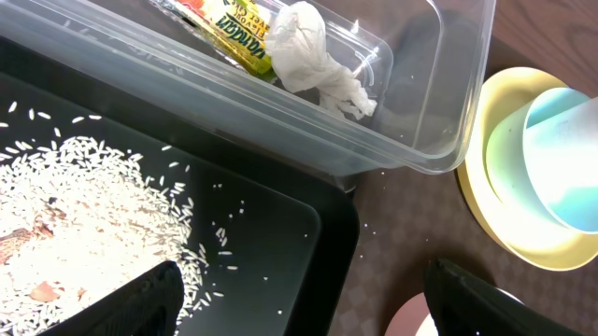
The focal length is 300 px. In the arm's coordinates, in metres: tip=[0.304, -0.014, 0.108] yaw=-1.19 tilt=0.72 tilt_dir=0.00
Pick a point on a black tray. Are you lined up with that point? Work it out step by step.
Black tray: at (272, 234)
Where the gripper would land if lowered vertically: (245, 251)
Error right in the picture ~ 0.018 m
Error up in the picture ~ 0.011 m
Picture right, in the arm's axes = (cos(yaw), sin(yaw)) = (cos(-1.19), sin(-1.19)) = (0.372, -0.928)
Picture up, in the arm's axes = (-sin(yaw), cos(yaw)) = (0.928, 0.372)
Move = error right * picture right + error up * picture up = 0.018 * (0.372, -0.928) + 0.011 * (0.928, 0.372) = (0.017, -0.013) m
Goal = tip + move = (0.304, -0.014) + (0.017, -0.013) = (0.321, -0.027) m
Length of the move = sqrt(0.017**2 + (-0.013)**2) = 0.021 m
Lined up (within 0.02 m)? 0.021 >= 0.02, so no
